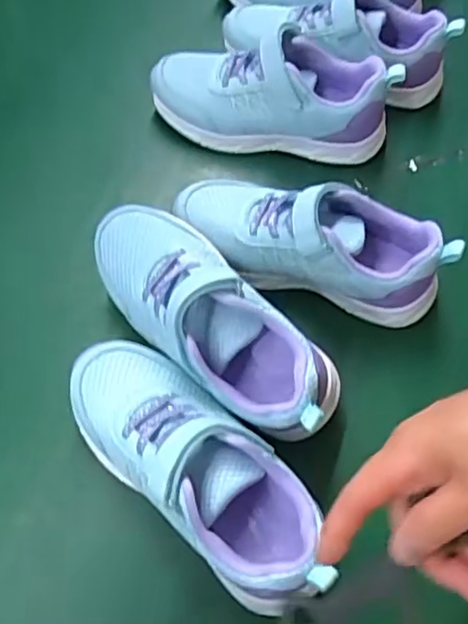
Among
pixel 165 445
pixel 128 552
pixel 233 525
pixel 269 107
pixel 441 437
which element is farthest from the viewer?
pixel 269 107

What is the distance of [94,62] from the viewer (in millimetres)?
1329

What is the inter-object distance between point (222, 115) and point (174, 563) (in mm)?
370

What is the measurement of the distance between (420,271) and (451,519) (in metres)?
0.208

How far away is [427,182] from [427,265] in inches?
6.42

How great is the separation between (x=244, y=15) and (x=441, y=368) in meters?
0.390

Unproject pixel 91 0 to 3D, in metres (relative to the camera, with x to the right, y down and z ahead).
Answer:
(-0.269, -0.589, 1.219)

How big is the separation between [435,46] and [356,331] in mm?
278

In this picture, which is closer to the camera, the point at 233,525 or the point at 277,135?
the point at 233,525

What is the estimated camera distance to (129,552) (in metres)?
0.473

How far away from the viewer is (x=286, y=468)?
389 mm

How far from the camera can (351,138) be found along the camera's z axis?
21.92 inches

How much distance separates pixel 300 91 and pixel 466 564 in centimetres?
38.7

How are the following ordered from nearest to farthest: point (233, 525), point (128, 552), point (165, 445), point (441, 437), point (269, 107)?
1. point (441, 437)
2. point (165, 445)
3. point (233, 525)
4. point (128, 552)
5. point (269, 107)

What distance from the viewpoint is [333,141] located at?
0.557 m

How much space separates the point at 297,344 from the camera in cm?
40.7

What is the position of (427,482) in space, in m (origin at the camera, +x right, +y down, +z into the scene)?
(0.090, 0.079, 0.294)

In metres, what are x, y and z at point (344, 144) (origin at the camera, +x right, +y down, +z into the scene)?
(0.097, -0.147, 0.561)

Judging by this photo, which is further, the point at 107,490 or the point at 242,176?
the point at 242,176

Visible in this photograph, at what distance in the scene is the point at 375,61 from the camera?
0.538 metres

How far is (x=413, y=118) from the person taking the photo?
0.619 meters

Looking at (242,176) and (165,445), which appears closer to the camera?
(165,445)

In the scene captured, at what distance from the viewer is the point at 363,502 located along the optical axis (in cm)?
30.3
